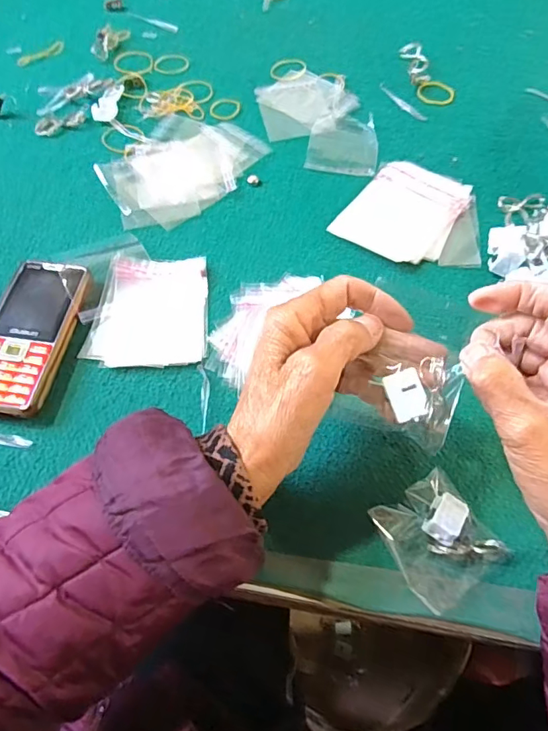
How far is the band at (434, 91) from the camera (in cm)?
51.5
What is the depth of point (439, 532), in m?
0.286
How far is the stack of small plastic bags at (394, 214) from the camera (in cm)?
42.7
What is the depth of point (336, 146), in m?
0.476
